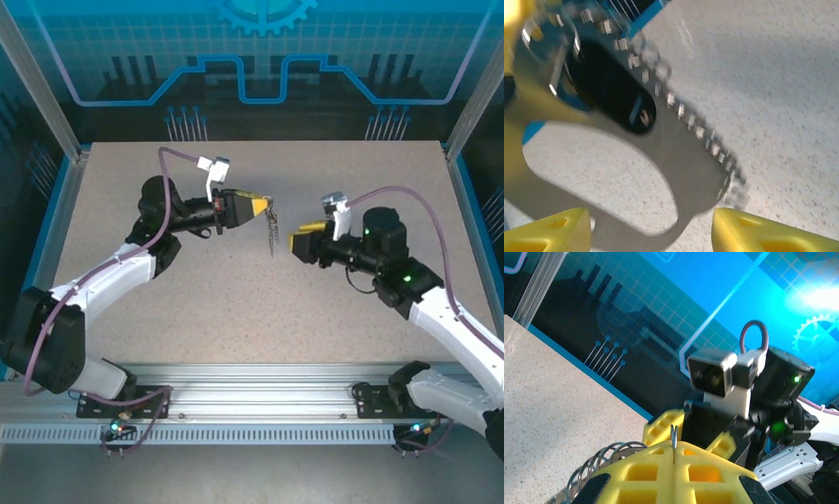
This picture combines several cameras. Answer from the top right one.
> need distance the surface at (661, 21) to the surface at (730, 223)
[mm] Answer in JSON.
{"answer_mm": 730}
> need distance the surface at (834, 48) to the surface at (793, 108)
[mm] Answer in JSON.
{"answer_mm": 125}
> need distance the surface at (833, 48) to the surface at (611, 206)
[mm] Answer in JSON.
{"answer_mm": 412}
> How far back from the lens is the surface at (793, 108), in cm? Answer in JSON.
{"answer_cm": 42.1}
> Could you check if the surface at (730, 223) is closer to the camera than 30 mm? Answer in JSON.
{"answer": false}
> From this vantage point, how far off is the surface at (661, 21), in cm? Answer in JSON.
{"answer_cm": 74.7}
